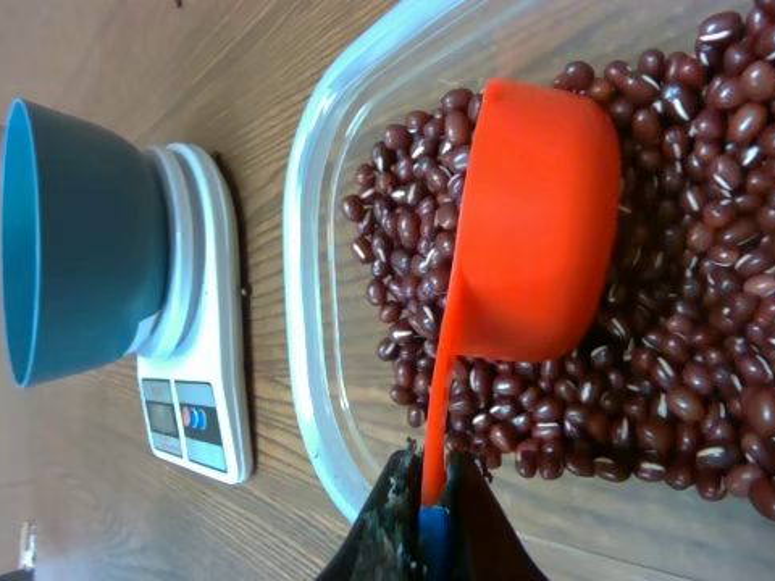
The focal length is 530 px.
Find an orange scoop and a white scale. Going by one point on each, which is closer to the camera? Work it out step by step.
Orange scoop: pixel (544, 163), depth ≈ 9.5 cm
White scale: pixel (189, 338), depth ≈ 32.5 cm
Depths: 9.5 < 32.5
Closer: orange scoop
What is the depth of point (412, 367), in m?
0.139
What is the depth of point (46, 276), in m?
0.243
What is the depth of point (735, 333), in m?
0.113
